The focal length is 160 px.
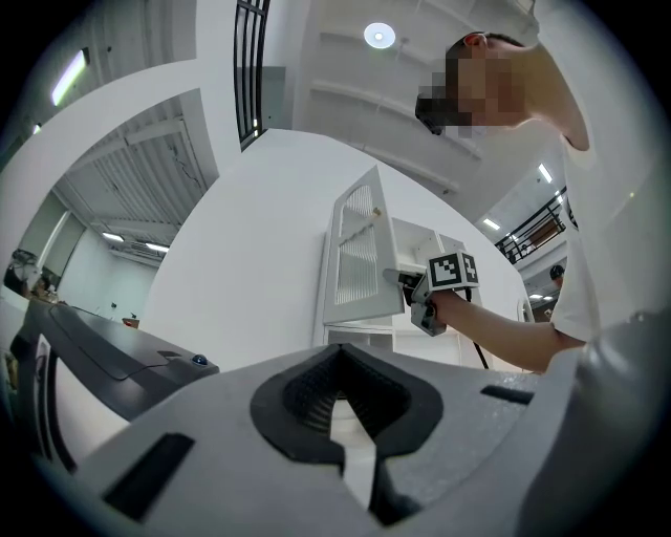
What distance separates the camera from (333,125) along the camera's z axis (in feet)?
11.696

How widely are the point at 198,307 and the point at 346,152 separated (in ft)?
7.053

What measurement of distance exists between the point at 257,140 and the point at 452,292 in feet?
7.850

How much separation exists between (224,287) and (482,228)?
25.965 ft

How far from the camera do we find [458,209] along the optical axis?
5126mm

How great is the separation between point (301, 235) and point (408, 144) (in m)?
5.061

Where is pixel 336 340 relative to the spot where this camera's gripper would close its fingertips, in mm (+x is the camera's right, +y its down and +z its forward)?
(-16, 312, 630)

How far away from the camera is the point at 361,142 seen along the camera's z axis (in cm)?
394.9

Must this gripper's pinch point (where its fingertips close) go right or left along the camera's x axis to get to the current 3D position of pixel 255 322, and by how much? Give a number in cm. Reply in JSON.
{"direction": "left", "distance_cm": 41.2}

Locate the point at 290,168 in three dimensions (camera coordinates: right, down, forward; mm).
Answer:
(-442, -934, 1330)

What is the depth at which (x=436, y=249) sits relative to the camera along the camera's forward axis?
3.006ft

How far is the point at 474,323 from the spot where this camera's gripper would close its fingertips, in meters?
0.272

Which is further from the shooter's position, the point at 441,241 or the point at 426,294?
the point at 441,241

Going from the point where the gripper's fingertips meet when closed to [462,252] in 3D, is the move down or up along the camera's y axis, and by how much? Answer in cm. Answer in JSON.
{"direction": "up", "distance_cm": 7.8}

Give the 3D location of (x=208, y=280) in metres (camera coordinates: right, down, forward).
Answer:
(-0.717, 0.078, 0.734)

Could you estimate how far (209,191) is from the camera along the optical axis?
1.018m

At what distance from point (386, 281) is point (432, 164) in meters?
5.878

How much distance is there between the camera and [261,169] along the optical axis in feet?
4.101

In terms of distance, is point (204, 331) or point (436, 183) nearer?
point (204, 331)

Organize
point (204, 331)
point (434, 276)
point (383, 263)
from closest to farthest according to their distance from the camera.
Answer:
1. point (434, 276)
2. point (383, 263)
3. point (204, 331)

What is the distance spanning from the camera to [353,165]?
1599mm

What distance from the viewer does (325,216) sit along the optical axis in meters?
1.117

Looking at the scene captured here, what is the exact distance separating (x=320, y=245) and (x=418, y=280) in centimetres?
76.7

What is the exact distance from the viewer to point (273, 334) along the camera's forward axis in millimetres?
700

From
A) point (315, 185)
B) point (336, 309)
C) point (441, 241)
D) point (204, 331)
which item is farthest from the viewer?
point (315, 185)

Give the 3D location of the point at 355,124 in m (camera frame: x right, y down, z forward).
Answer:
(0.510, -3.960, 3.506)

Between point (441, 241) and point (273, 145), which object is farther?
point (273, 145)
